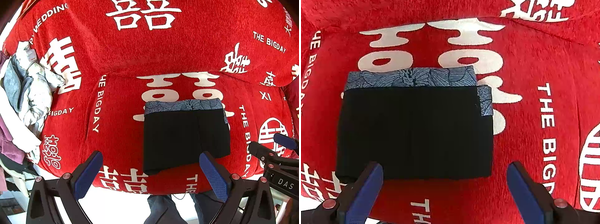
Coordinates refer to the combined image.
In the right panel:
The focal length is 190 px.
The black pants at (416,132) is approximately 0.197 metres in width.
